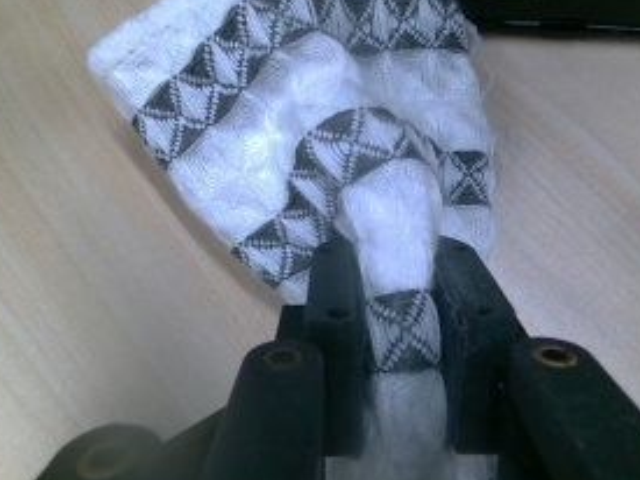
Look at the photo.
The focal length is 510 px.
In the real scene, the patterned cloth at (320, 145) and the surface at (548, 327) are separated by 0.074 m, point to point.
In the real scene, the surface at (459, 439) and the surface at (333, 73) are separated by 0.062 m, point to point.
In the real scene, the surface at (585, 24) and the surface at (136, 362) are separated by 0.146 m, point to point.
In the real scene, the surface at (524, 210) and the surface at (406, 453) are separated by 0.076 m, point to point.
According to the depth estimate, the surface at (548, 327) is 0.118 m from the camera.
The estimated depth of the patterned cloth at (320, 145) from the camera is 0.084 m.
